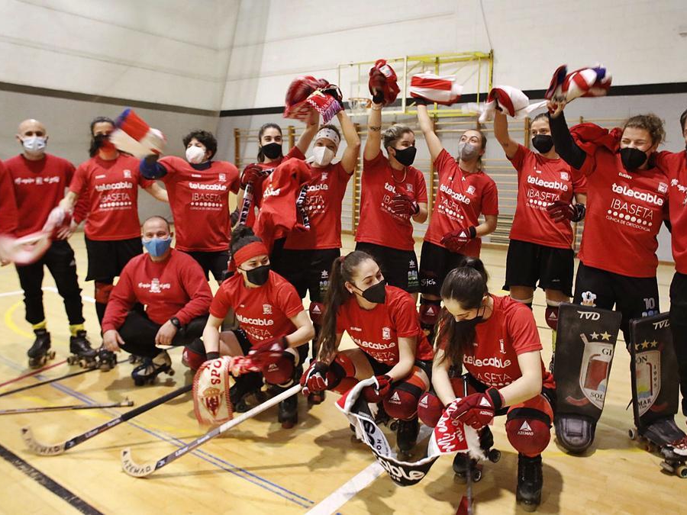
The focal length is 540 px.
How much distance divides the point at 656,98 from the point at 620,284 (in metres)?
7.38

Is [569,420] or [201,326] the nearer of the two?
[569,420]

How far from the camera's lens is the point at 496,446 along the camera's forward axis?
3.01 metres

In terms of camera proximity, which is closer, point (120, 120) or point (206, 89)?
point (120, 120)

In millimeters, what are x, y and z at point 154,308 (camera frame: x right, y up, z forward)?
(-1301, -352, 3722)

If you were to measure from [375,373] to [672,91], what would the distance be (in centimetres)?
825

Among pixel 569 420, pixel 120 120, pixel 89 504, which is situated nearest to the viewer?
pixel 89 504

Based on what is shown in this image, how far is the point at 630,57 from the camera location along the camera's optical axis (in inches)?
351

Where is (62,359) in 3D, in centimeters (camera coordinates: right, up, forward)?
(-228, -83, 440)

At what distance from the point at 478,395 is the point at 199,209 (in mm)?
2644

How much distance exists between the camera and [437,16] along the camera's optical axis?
10.8 metres

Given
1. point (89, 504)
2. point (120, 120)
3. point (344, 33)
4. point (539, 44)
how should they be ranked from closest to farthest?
point (89, 504)
point (120, 120)
point (539, 44)
point (344, 33)

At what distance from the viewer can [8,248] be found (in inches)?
144

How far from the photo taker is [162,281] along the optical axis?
3704mm

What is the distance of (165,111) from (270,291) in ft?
36.0

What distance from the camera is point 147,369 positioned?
12.7 ft

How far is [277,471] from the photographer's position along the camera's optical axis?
2.72m

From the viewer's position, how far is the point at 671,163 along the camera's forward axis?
2.73 meters

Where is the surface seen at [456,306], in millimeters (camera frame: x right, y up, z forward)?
(497, -214, 2339)

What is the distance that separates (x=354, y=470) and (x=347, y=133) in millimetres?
2025

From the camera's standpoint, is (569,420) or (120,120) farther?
(120,120)

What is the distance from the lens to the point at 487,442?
2.69 metres

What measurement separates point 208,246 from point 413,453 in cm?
219
